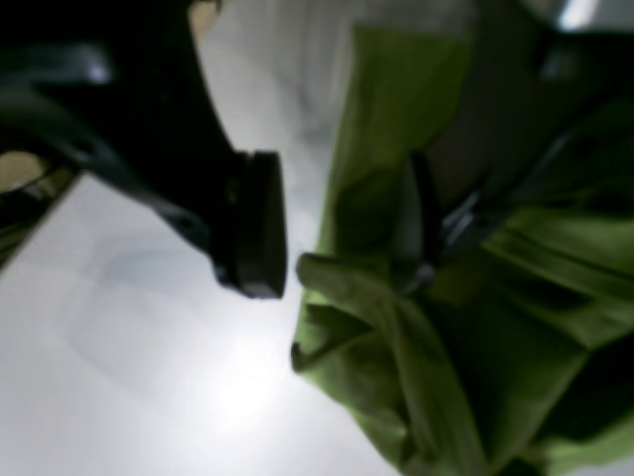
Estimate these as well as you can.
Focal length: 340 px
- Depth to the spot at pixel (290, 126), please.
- 176 millimeters.
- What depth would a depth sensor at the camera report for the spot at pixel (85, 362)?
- 257 millimeters.
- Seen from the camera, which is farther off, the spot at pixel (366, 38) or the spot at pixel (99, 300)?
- The spot at pixel (99, 300).
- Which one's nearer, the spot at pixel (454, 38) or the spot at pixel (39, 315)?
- The spot at pixel (454, 38).
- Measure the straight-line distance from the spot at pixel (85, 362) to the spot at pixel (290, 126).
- 222 millimeters.
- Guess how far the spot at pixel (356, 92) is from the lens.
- 149 millimeters.
